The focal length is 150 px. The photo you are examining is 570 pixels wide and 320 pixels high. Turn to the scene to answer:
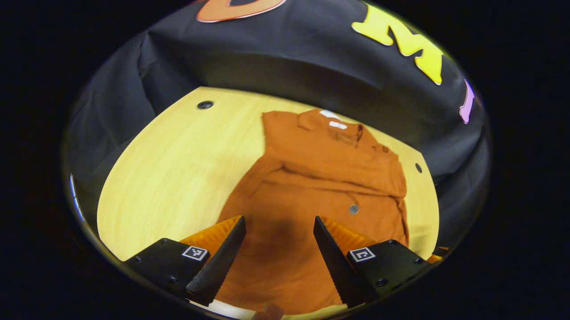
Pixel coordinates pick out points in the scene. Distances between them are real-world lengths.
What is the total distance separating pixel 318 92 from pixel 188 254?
0.402 metres

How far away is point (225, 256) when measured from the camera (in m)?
0.076

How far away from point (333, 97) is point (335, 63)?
0.345ft

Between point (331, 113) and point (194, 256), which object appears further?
point (331, 113)

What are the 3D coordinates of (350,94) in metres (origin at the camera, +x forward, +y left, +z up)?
(0.283, -0.162, 0.188)

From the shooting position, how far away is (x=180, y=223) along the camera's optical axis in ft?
0.559

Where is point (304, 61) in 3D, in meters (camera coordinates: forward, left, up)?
(0.229, -0.044, 0.248)

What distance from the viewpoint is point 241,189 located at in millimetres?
219

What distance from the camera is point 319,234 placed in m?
0.120

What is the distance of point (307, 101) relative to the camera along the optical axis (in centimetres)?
36.0

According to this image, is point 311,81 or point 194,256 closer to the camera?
point 194,256

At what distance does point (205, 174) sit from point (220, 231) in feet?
0.524

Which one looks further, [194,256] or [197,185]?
[197,185]

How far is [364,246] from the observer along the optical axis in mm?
74

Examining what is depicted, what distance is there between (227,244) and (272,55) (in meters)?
0.372

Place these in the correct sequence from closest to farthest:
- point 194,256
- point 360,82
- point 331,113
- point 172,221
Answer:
point 194,256, point 172,221, point 360,82, point 331,113

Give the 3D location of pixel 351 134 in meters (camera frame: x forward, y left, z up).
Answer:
(0.329, -0.173, 0.084)

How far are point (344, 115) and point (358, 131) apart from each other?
7.0 centimetres

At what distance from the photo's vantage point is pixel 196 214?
18.7cm

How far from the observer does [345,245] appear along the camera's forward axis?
3.21 inches

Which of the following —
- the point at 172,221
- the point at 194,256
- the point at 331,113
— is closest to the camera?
the point at 194,256

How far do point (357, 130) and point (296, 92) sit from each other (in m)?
0.202

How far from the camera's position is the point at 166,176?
0.690ft
